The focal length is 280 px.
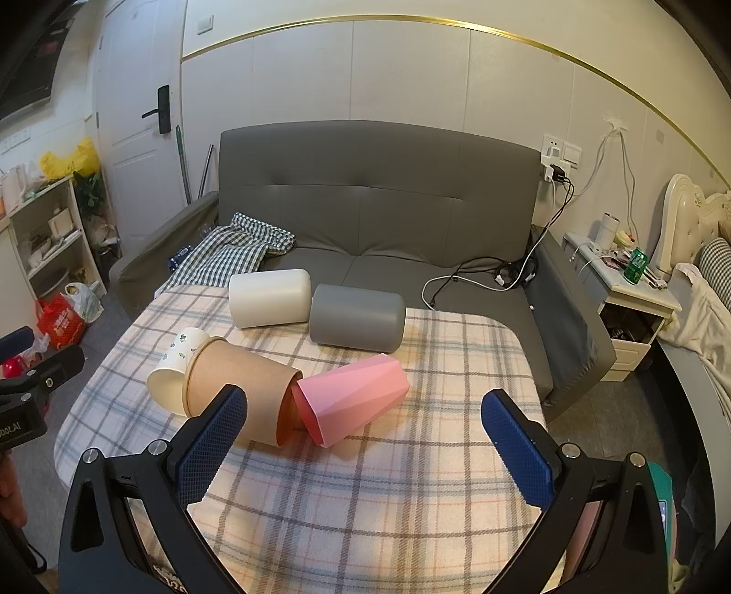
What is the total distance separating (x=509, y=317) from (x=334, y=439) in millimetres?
683

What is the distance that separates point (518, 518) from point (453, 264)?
836 mm

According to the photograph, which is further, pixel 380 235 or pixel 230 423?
pixel 380 235

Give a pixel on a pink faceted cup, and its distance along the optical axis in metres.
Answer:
(354, 397), 0.224 metres

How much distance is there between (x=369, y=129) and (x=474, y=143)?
331mm

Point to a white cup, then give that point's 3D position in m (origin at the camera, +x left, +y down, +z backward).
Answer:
[270,297], at (0.116, -0.011, -0.329)

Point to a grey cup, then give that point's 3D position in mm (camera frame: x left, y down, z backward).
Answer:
(359, 317), at (7, 11, -305)

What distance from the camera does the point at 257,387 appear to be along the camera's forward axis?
205mm

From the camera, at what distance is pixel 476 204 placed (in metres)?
0.81

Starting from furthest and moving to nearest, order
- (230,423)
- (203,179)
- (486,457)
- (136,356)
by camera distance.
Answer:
(203,179)
(136,356)
(486,457)
(230,423)

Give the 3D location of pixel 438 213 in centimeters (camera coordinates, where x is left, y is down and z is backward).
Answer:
(-23.4, -30.0, -85.1)

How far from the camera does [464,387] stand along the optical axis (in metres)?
0.30

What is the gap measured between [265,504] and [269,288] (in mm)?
241

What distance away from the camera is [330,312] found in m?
0.30

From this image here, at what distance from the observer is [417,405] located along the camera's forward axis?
0.923 feet

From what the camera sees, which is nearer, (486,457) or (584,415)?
(486,457)

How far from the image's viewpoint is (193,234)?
90.6cm

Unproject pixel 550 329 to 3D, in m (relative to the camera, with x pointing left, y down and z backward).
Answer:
(-0.503, 0.061, -0.648)

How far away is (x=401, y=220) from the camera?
887 millimetres

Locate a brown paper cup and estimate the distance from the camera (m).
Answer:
[255, 377], 0.210 m

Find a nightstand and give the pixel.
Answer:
(626,292)

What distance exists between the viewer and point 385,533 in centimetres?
17.5
